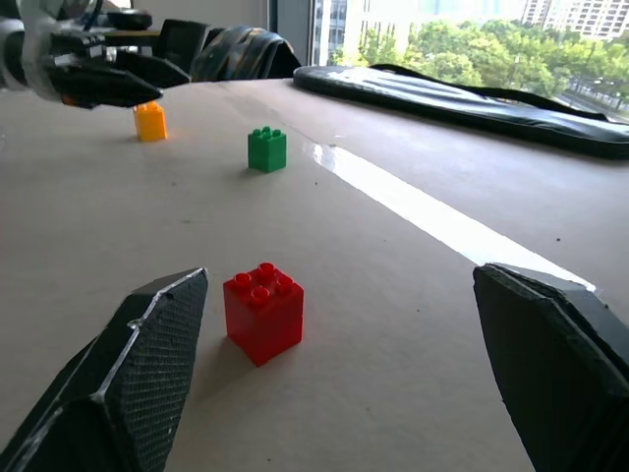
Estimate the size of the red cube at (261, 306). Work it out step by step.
Physical size: about 4.6 cm
Opposite edges: (242, 274), (287, 348)
Apparent size = sqrt((287 - 242)^2 + (348 - 274)^2) = 87 px
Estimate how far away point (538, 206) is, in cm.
37.2
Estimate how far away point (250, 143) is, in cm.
41.5
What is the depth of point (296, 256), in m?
0.28
